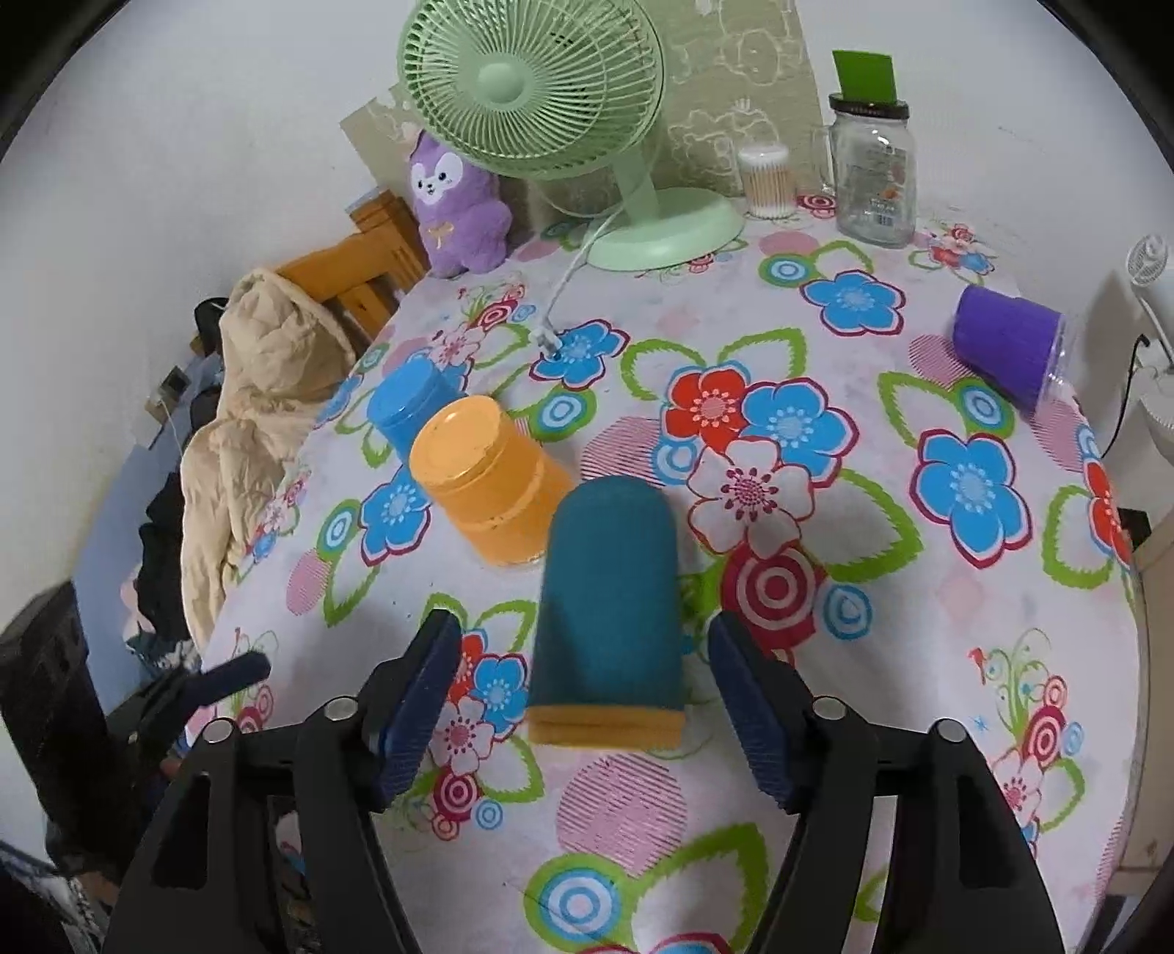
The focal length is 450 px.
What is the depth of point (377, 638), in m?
0.260
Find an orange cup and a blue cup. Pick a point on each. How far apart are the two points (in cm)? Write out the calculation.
Orange cup: at (499, 488), depth ≈ 20.4 cm
Blue cup: at (413, 392), depth ≈ 24.2 cm
Difference across the image ≈ 8.2 cm
Depth difference = 24.2 − 20.4 = 3.8 cm
Straight-line distance = √(difference across the image² + depth difference²) = √(8.2² + 3.8²) = 9.0 cm
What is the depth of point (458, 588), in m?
0.259
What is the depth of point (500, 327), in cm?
40.6
